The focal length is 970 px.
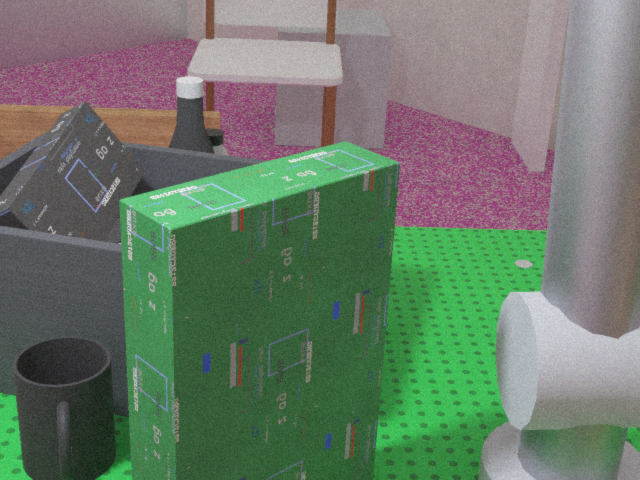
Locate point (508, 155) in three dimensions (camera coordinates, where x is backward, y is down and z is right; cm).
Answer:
(-356.2, -31.2, 69.5)

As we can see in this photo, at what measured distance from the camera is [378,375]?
75.1 cm

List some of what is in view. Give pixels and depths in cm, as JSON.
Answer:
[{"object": "mug", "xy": [65, 408], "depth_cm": 75.6}]

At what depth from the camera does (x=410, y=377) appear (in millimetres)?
977

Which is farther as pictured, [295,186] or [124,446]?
[124,446]

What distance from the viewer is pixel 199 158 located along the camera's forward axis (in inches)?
41.17

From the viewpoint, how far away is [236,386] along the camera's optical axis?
0.64 m

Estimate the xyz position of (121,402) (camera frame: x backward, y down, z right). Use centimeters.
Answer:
(-88.8, 15.0, -18.3)

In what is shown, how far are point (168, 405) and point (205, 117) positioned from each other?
2.43 m

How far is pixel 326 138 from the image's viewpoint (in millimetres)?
2786

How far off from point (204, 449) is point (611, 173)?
0.34 metres

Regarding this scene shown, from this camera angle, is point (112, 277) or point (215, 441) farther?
point (112, 277)

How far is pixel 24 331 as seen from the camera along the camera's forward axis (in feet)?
2.90

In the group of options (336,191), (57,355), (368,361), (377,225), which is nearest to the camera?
(336,191)

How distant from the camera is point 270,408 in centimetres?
67.6

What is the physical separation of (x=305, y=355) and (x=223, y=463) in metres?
0.09

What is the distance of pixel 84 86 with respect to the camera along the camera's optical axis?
4.12m

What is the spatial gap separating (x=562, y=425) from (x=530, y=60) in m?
2.87
